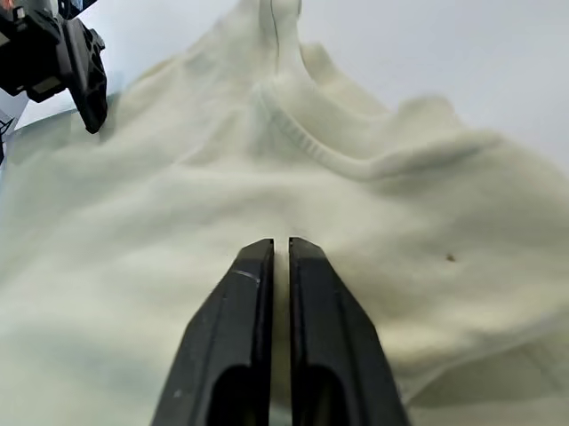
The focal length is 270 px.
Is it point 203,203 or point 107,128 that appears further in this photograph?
point 107,128

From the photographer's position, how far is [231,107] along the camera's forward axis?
0.484ft

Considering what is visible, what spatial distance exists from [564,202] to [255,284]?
0.082 meters

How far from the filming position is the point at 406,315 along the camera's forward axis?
0.077 metres

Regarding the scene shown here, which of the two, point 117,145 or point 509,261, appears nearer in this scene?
point 509,261

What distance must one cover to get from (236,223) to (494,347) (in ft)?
0.298

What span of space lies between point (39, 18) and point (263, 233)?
0.216 meters

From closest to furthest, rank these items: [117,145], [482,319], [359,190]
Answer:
[482,319] → [359,190] → [117,145]

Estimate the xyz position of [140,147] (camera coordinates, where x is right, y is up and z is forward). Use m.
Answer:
(-0.088, 0.050, 0.168)

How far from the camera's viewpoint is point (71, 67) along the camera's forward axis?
0.186m

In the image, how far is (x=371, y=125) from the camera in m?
0.109

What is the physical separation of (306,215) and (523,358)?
0.073 m

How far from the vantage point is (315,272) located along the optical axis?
0.244 feet

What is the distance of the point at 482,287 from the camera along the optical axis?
0.235 ft

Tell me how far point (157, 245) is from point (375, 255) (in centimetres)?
9.2

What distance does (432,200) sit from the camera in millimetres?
85

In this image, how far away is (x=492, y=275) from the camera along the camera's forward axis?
71mm

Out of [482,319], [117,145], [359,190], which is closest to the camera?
[482,319]

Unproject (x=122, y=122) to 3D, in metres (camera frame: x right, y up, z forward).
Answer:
(-0.113, 0.074, 0.191)

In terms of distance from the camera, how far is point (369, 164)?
0.099 metres

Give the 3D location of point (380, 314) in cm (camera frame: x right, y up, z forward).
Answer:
(2.9, -2.6, 8.0)

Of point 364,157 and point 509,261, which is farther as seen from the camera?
point 364,157
